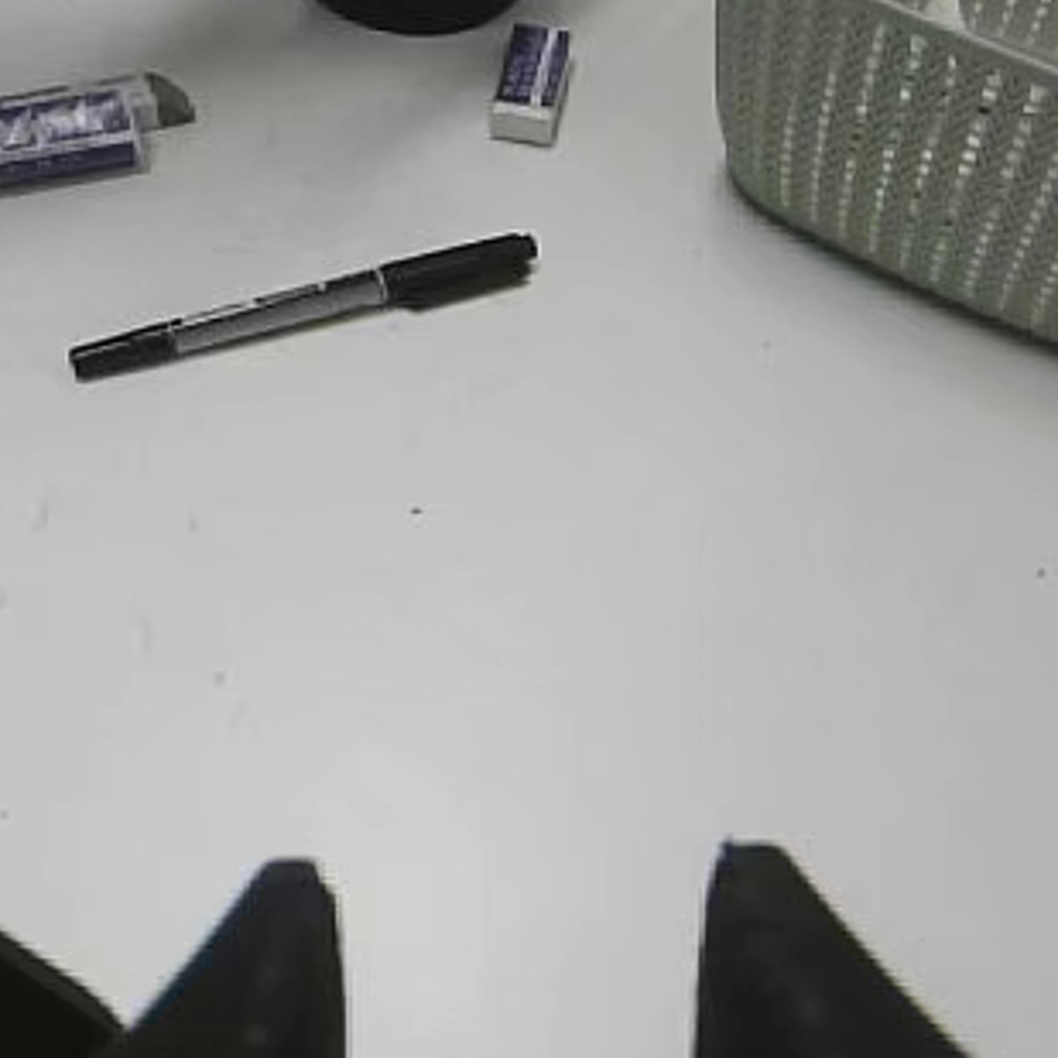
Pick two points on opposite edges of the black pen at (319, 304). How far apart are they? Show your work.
Actual size ≈ 13.6 cm
Endpoints: (70, 362), (537, 254)
Size in pixels = sqrt((537 - 70)^2 + (362 - 254)^2) = 479 px
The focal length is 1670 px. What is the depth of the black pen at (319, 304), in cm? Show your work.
Depth = focal length * actual size / size in pixels = 1670 * 13.6 / 479 = 47.4 cm
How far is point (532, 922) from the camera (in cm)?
36.6
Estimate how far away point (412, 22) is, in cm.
55.9
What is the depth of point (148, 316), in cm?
47.1
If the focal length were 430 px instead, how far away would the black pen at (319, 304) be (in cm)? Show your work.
Depth = focal length * actual size / size in pixels = 430 * 13.6 / 479 = 12.2 cm
